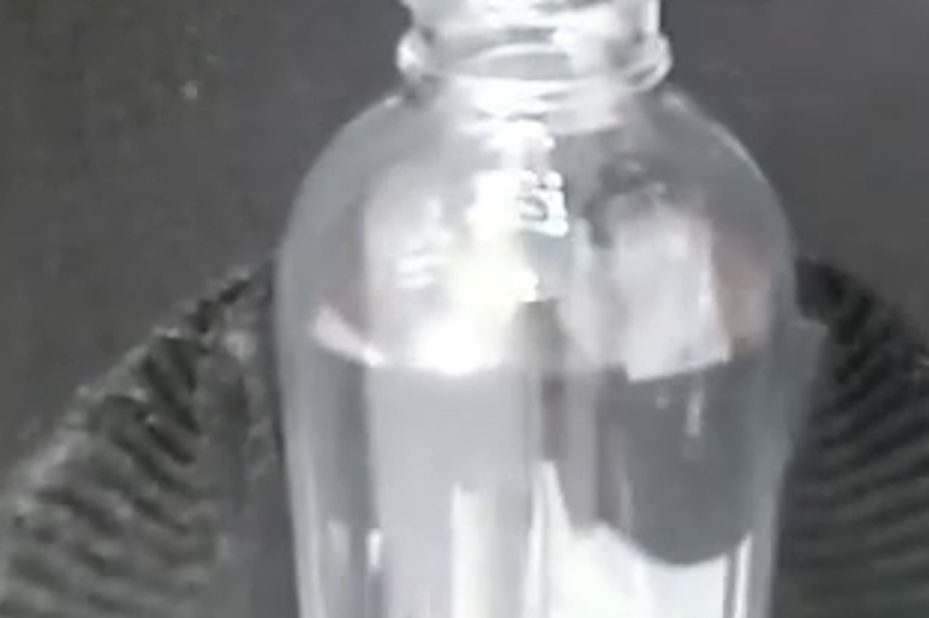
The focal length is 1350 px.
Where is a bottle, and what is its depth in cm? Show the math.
Position in the image: (536, 297)
Endpoints: (279, 367), (796, 367)
Size in the image = 796 - 279 = 517 px
True size ≈ 4.3 cm
Depth = focal length · true size / size in the image = 1350 · 4.3 / 517 = 11.2 cm
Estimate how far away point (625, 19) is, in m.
0.109
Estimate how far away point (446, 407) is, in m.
0.106
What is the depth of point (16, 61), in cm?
13.8
